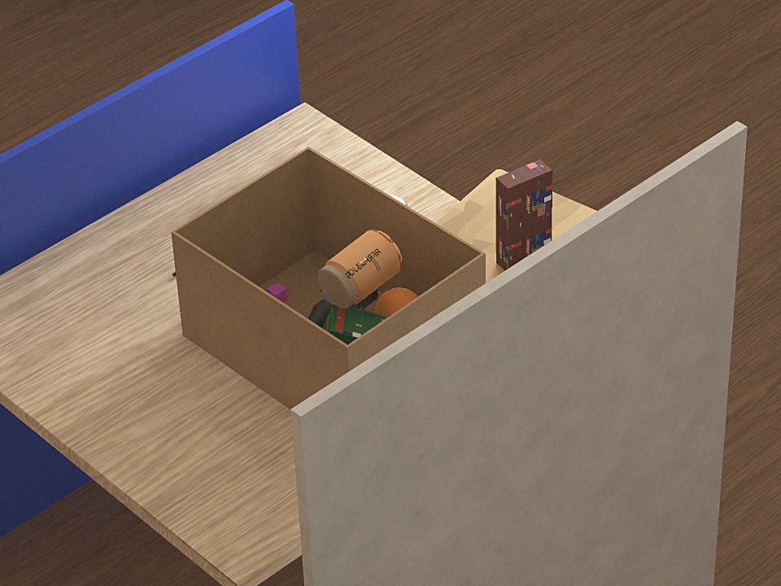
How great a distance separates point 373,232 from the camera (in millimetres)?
4074

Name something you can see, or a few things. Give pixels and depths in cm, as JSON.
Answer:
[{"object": "jar", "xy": [359, 268], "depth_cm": 402.8}, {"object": "block", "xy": [278, 291], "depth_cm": 429.2}]

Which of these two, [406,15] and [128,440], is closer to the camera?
[128,440]

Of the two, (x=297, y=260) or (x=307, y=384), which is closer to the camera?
(x=307, y=384)

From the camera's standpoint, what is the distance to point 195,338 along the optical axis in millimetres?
4229

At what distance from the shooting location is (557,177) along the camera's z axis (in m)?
5.503

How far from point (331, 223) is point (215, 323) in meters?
0.298

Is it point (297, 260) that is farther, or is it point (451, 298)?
point (297, 260)

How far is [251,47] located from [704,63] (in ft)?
5.006

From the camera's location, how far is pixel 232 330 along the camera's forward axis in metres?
4.128

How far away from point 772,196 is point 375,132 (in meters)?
0.868

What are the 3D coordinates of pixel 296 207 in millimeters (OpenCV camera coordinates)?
(-156, -141, 4315)

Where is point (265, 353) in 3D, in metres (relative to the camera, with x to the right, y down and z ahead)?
(-0.196, 0.095, 4.085)

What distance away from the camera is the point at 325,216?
4.329 metres

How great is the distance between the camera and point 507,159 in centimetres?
555.7

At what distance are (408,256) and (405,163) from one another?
1.367 meters

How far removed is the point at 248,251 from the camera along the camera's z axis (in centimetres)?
427.5

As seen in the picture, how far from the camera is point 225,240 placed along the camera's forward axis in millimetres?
4217
